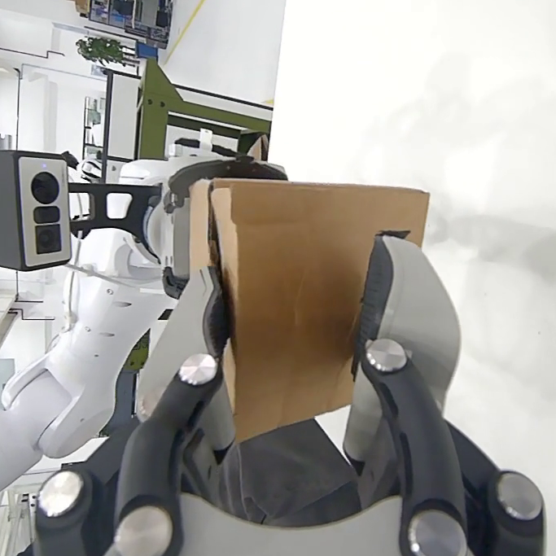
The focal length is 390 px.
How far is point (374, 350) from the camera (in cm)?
8.8
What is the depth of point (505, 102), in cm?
24.8
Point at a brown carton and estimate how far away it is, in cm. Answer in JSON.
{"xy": [289, 248], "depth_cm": 11.6}
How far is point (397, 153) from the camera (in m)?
0.341
